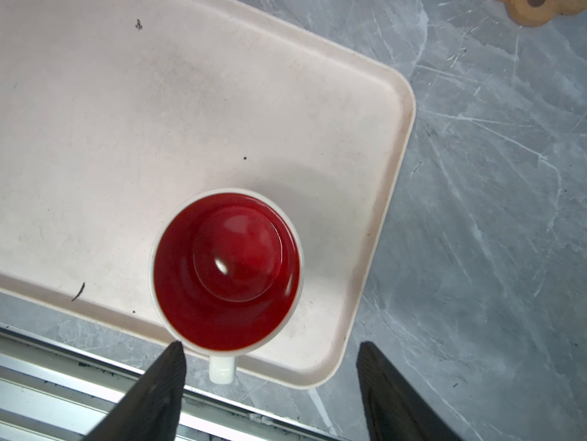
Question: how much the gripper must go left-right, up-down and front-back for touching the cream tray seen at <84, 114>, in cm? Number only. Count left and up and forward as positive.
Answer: (16.5, 6.6, 15.9)

